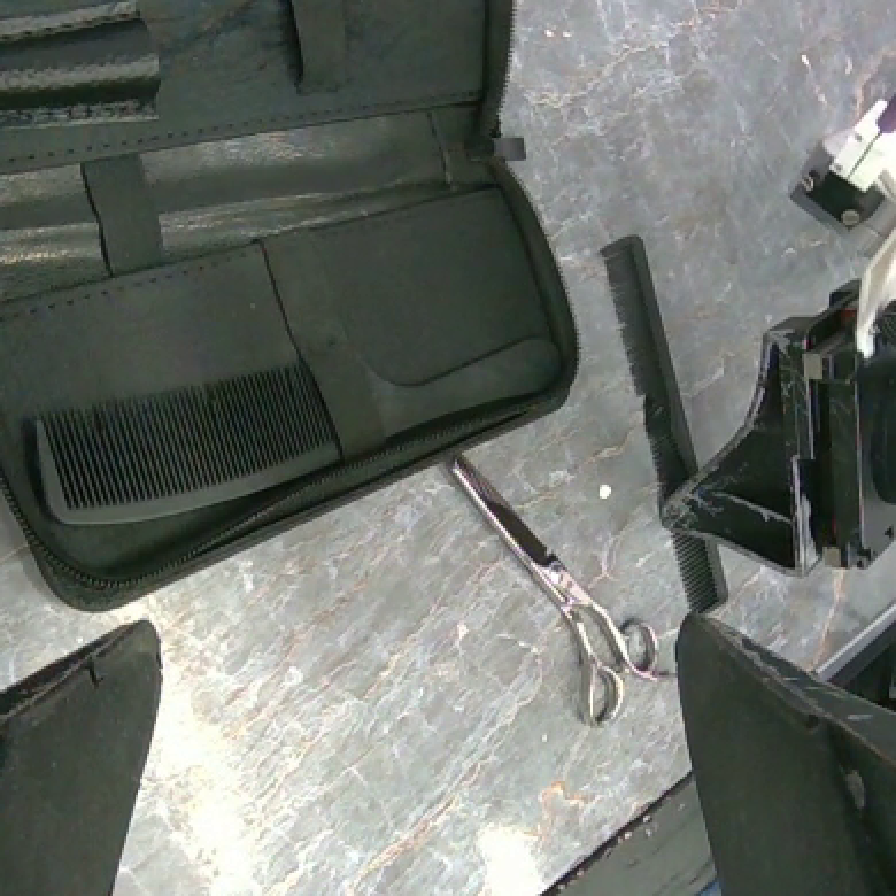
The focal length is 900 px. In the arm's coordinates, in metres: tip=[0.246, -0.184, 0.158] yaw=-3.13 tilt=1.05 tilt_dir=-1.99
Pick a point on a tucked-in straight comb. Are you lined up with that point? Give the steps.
Tucked-in straight comb: at (191, 449)
Going straight down, the gripper lands at: (138, 601)
Gap right in the image ≈ 0.015 m
Gap up in the image ≈ 0.045 m
Image right, in the arm's axes = (cos(yaw), sin(yaw)) = (cos(-3.13), sin(-3.13)) = (-1.000, -0.012)
Image up, in the arm's axes = (-sin(yaw), cos(yaw)) = (0.012, -1.000)
Move = gap right * image right + gap up * image up = 0.015 * (-1.000, -0.012) + 0.045 * (0.012, -1.000) = (-0.014, -0.045) m
New position = tip + move = (0.246, -0.184) + (-0.014, -0.045) = (0.232, -0.229) m
Length of the move = sqrt((-0.014)^2 + (-0.045)^2) = 0.047 m
Lined up (within 0.02 m)? 0.047 >= 0.02, so no
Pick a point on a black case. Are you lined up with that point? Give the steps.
Black case: at (233, 260)
Going straight down, the gripper lands at: (138, 601)
Gap right in the image ≈ 0.029 m
Gap up in the image ≈ 0.106 m
Image right, in the arm's axes = (cos(yaw), sin(yaw)) = (cos(-3.13), sin(-3.13)) = (-1.000, -0.012)
Image up, in the arm's axes = (-sin(yaw), cos(yaw)) = (0.012, -1.000)
Move = gap right * image right + gap up * image up = 0.029 * (-1.000, -0.012) + 0.106 * (0.012, -1.000) = (-0.028, -0.106) m
New position = tip + move = (0.246, -0.184) + (-0.028, -0.106) = (0.218, -0.290) m
Length of the move = sqrt((-0.028)^2 + (-0.106)^2) = 0.110 m
Lined up (within 0.02 m)? 0.110 >= 0.02, so no
